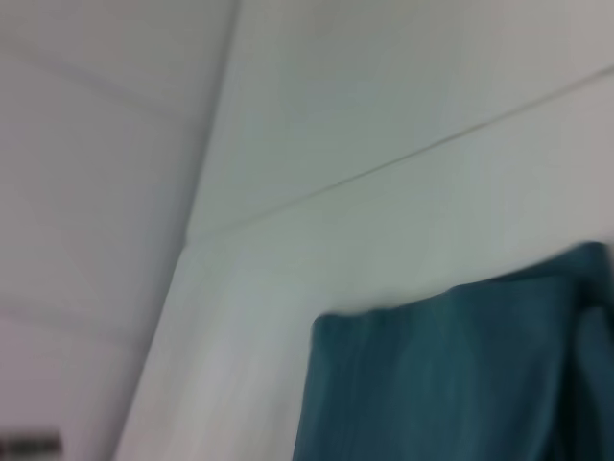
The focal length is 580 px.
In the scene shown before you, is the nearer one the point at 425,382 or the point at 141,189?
the point at 425,382

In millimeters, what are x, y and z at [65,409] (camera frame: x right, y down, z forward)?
(-344, 247, 818)

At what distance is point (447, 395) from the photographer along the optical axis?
368 millimetres

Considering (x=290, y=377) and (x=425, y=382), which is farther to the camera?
(x=290, y=377)

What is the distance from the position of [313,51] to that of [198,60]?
319mm

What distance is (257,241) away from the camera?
71.9 centimetres

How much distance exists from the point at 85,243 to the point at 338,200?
0.443m

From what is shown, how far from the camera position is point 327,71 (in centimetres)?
73.2

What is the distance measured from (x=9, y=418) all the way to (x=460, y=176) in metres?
0.668

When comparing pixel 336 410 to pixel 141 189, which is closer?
pixel 336 410

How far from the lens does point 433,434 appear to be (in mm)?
367

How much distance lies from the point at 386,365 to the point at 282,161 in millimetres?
378

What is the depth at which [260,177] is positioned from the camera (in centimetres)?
78.4

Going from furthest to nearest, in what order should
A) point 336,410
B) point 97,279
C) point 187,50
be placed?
point 187,50 → point 97,279 → point 336,410

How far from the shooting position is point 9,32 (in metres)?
0.840

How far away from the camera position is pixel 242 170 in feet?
2.765

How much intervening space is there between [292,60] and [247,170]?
0.172 meters

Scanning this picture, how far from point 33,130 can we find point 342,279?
556 mm

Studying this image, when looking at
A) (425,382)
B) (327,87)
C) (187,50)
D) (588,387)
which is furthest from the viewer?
(187,50)

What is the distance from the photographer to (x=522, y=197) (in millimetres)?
410

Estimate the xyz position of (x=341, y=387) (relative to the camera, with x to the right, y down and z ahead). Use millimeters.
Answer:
(22, 122, 458)

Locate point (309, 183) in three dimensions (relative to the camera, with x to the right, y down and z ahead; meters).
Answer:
(-0.004, -0.056, 0.667)

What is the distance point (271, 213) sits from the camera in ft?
2.349
